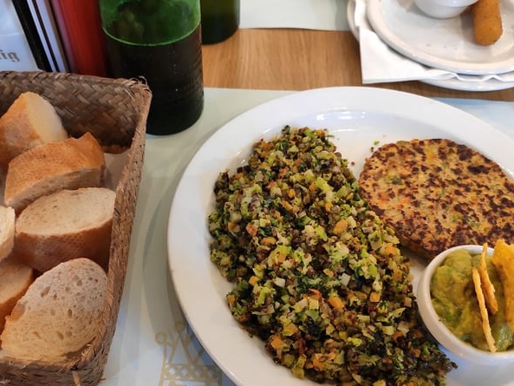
width check, the bread slice at (57,312) vs 70mm: is it wider
True or false?
false
How far away from the viewer does the tortilla chip at (483,310) sit?
That's 365mm.
